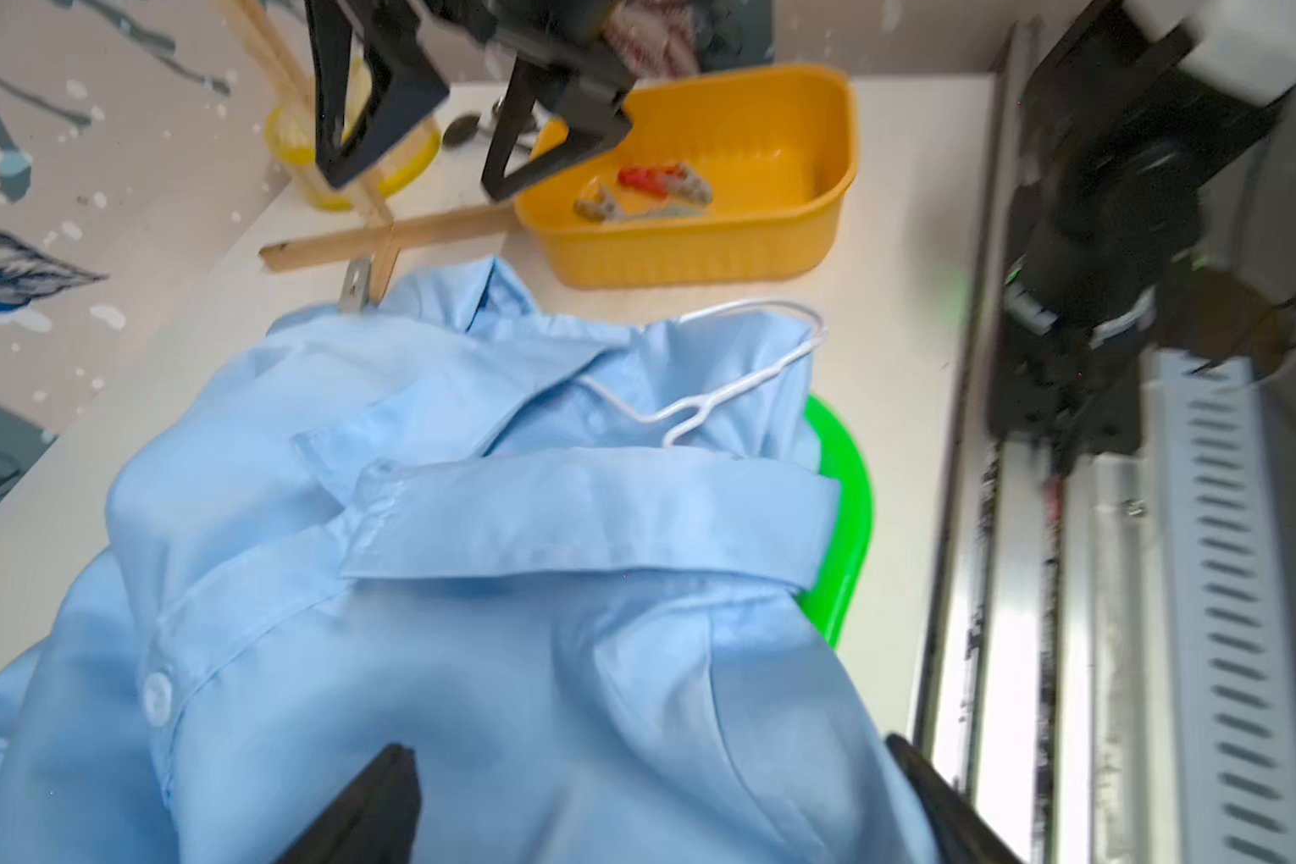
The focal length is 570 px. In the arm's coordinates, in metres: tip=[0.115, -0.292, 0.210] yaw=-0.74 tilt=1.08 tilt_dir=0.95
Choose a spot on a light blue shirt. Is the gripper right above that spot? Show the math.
Light blue shirt: at (377, 611)
Going straight down, the gripper lands at: (726, 825)
Gap right in the picture ~ -0.084 m
Gap up in the picture ~ 0.044 m
Picture right, in the arm's axes = (cos(yaw), sin(yaw)) = (cos(-0.74), sin(-0.74)) = (0.738, -0.674)
Picture up, in the arm's axes = (-sin(yaw), cos(yaw)) = (0.674, 0.738)
Move = gap right * picture right + gap up * picture up = -0.084 * (0.738, -0.674) + 0.044 * (0.674, 0.738) = (-0.032, 0.089) m
New position = tip + move = (0.115, -0.292) + (-0.032, 0.089) = (0.083, -0.203) m
Length of the move = sqrt((-0.032)**2 + 0.089**2) = 0.095 m
Lined up (within 0.02 m)? 0.095 >= 0.02, so no
